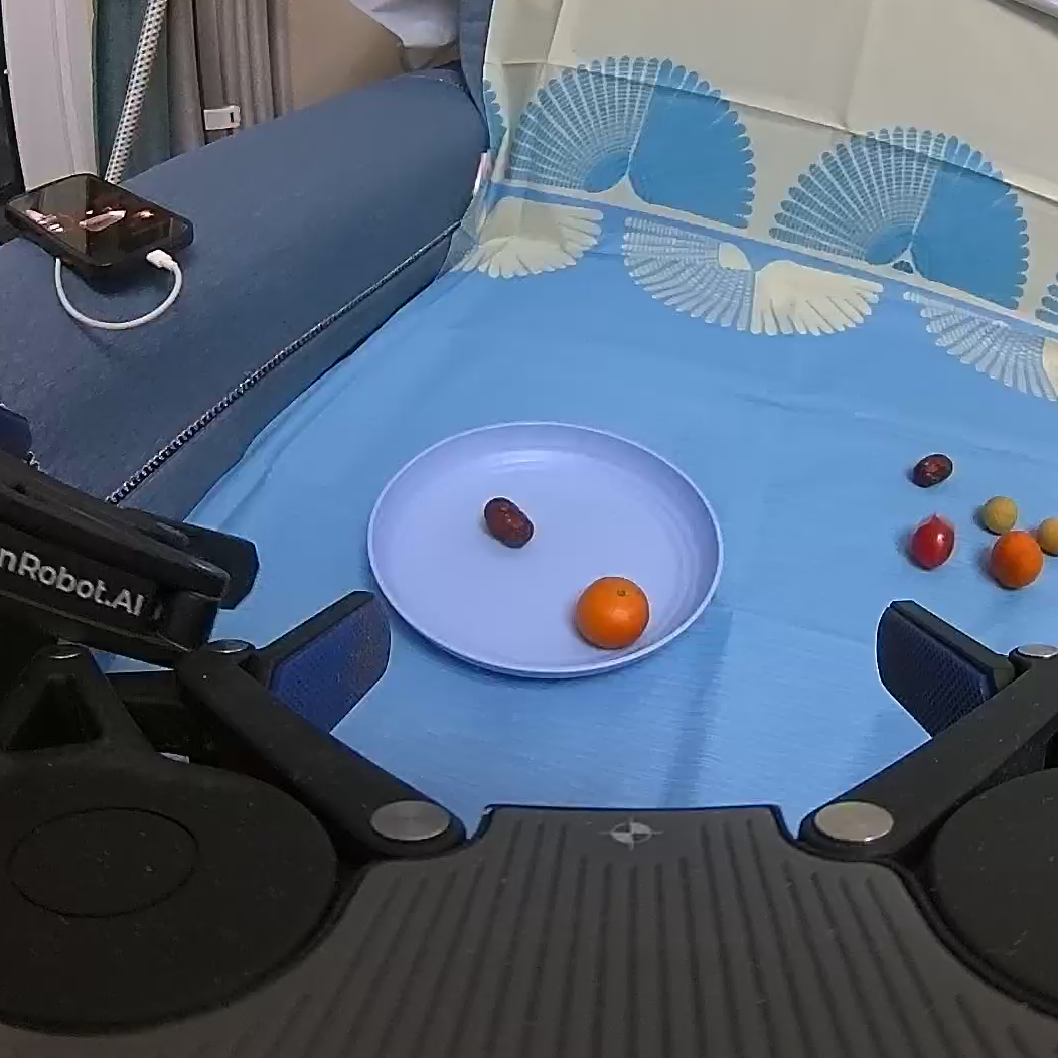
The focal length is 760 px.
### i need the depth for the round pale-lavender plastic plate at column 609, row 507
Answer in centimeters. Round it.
Roughly 46 centimeters from the viewpoint.

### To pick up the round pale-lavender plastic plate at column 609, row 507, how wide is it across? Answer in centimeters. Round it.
Around 20 centimeters across.

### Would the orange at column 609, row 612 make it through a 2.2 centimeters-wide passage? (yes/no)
no

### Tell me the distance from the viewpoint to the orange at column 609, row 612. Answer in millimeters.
369 millimeters.

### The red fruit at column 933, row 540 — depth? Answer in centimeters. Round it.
About 44 centimeters.

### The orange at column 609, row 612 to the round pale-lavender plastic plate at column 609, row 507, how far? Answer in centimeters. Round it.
Roughly 10 centimeters in a straight line.

